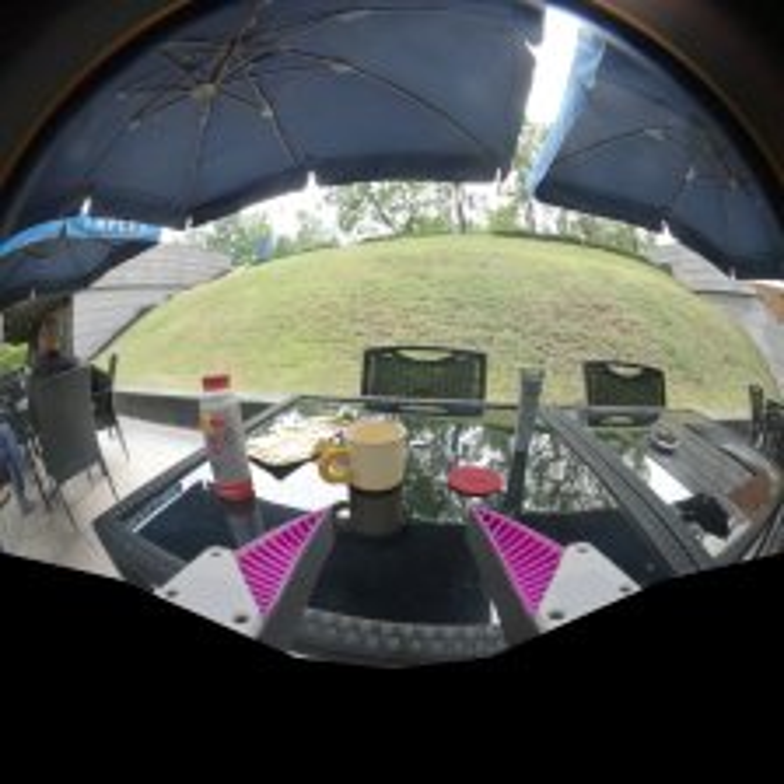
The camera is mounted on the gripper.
[request] Towing the mug near x=372, y=453 and the lawn near x=302, y=323 away from the lens together, is the mug near x=372, y=453 the trailing one?
[reply] Yes
[request] In a nearest-first ordering of the lawn near x=302, y=323 and the mug near x=372, y=453 by distance from the camera, would placing the mug near x=372, y=453 first be wrong or correct?
[reply] Correct
[request] If a sideways scanning beam hits the mug near x=372, y=453 after the red cap near x=222, y=379, is it travelling toward the right or left?
[reply] Right
[request] Starting your eye at the red cap near x=222, y=379 in the image and moving it to the mug near x=372, y=453, does your gaze move right or left?
[reply] Right
[request] To slide the small red round lid near x=470, y=481 toward the lawn near x=302, y=323, which way do I push it, left or right, from the camera's view?
[reply] Left
[request] If the small red round lid near x=470, y=481 were nudged slightly to the left in the image, would the gap between it and the lawn near x=302, y=323 in the photo shrink?
[reply] Yes
